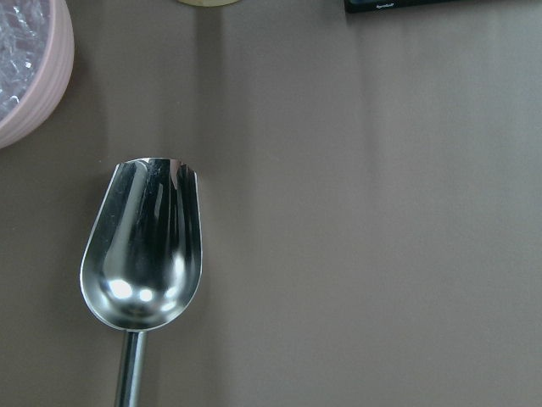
[request] Please report the distance between the lens and the point at 377,162.
[reply] 0.365 m
[request] What distance separates the point at 162,164 from the camera?
[reply] 0.354 m
[request] Depth-wise, the point at 48,104 or the point at 36,337: which comes first?
[reply] the point at 48,104
[request] Camera-to-point at 194,105 range?
[reply] 0.364 m
[request] In the actual world, the point at 194,105 is how far from the point at 109,131?
[reply] 0.082 m
[request] how about the point at 152,326, is it farther than 0.2 m from the camera
[reply] yes
[request] Camera-to-point at 109,131 range?
[reply] 0.363 m
